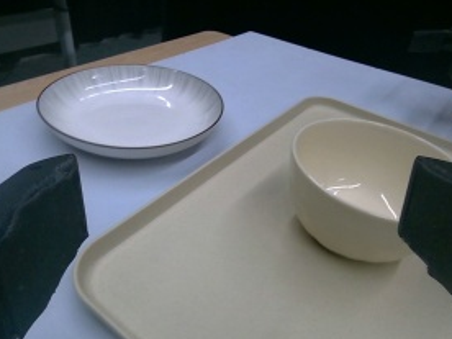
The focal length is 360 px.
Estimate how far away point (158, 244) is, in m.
0.251
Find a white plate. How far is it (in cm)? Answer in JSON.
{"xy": [130, 107], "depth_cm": 40.4}
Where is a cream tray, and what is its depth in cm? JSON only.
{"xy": [200, 303], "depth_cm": 21.8}
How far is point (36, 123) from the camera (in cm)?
36.8
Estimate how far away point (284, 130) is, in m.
0.397
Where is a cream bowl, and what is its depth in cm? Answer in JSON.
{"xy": [354, 184], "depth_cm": 31.1}
